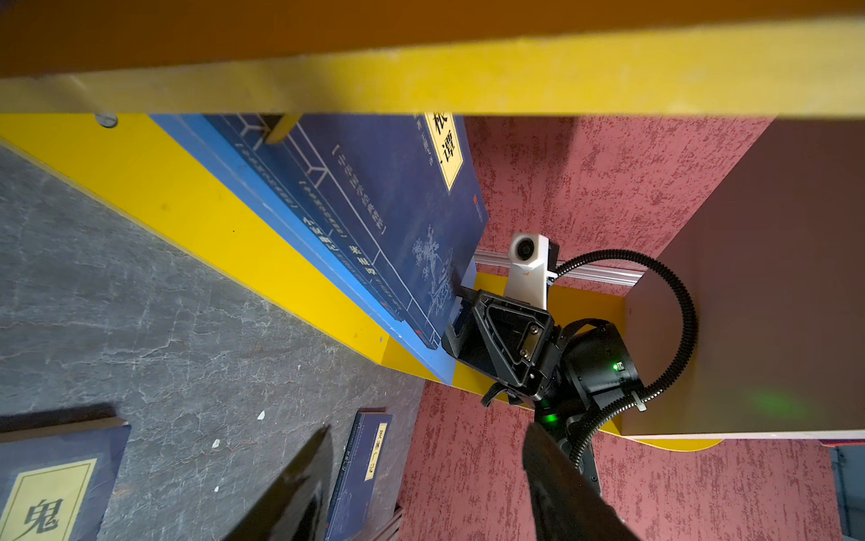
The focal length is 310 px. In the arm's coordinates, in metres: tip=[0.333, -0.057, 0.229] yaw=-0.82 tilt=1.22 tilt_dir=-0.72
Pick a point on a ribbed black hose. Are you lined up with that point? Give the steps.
Ribbed black hose: at (581, 433)
Spot straight below the gripper: (38, 317)
Error right in the picture ~ 0.210 m
Error up in the picture ~ -0.180 m
Picture right, in the arm's axes = (cos(yaw), sin(yaw)) = (cos(-0.82), sin(-0.82)) = (0.682, -0.731)
Picture up, in the arm's axes = (-sin(yaw), cos(yaw)) = (0.731, 0.682)
Move = error right * picture right + error up * picture up = 0.210 * (0.682, -0.731) + (-0.180) * (0.731, 0.682) = (0.012, -0.276) m
Target = tip + move = (0.333, -0.057) + (0.012, -0.276) = (0.345, -0.333) m
Length of the move = sqrt(0.012**2 + (-0.276)**2) = 0.276 m
Lined up (within 0.02 m)? 0.276 >= 0.02, so no
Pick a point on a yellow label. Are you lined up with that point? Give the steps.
Yellow label: at (443, 138)
Spot straight below the gripper: (38, 317)
Error right in the picture ~ 0.124 m
Error up in the picture ~ 0.084 m
Picture right, in the arm's axes = (cos(yaw), sin(yaw)) = (cos(-0.82), sin(-0.82)) = (0.682, -0.731)
Picture up, in the arm's axes = (-sin(yaw), cos(yaw)) = (0.731, 0.682)
Move = error right * picture right + error up * picture up = 0.124 * (0.682, -0.731) + 0.084 * (0.731, 0.682) = (0.146, -0.033) m
Target = tip + move = (0.333, -0.057) + (0.146, -0.033) = (0.479, -0.090) m
Length of the move = sqrt(0.146**2 + (-0.033)**2) = 0.150 m
Lined up (within 0.02 m)? 0.150 >= 0.02, so no
